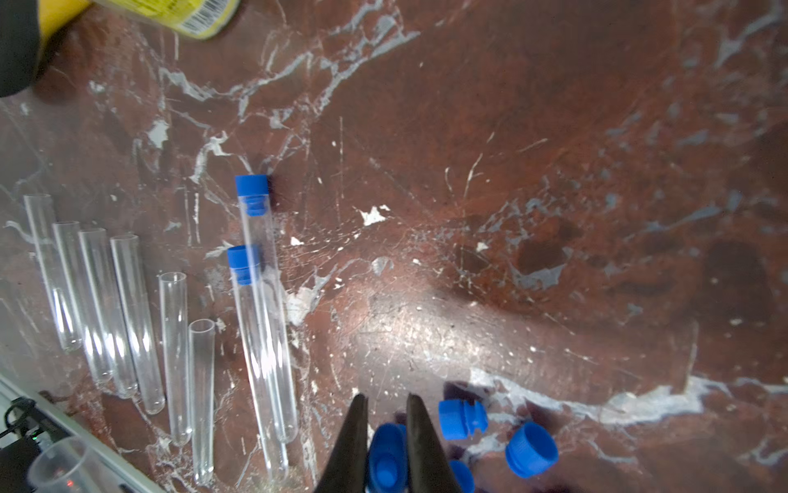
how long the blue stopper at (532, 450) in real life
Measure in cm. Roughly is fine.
2 cm.
